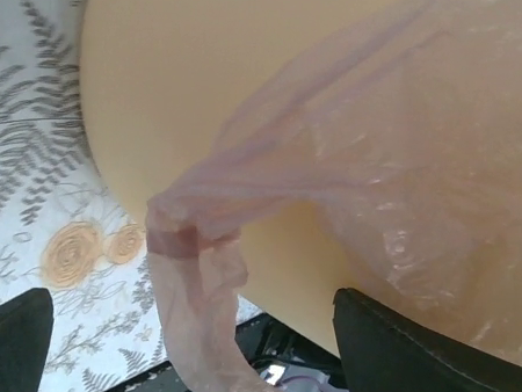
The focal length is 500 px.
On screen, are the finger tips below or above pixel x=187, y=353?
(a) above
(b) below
a
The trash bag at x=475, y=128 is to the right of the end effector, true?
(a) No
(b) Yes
b
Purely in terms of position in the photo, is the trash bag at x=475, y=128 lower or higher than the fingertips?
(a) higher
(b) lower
a
